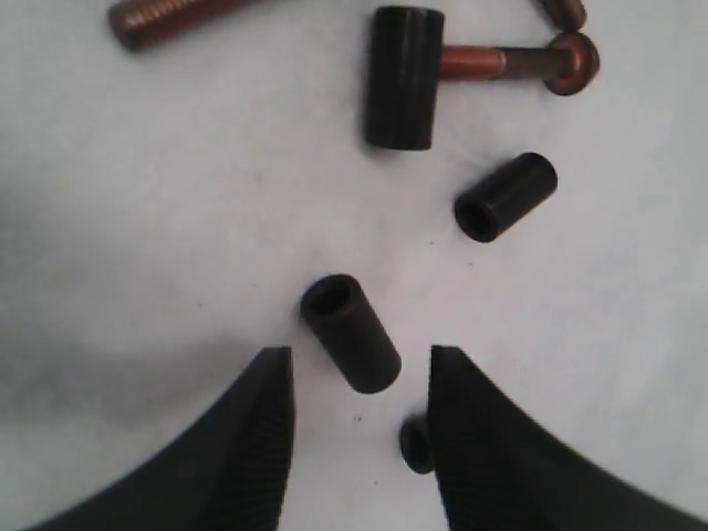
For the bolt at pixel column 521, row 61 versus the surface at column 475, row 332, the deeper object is the surface at column 475, row 332.
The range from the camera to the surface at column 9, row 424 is 11 cm.
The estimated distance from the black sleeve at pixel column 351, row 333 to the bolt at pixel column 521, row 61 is 10 cm.
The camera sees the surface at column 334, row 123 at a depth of 14 cm.
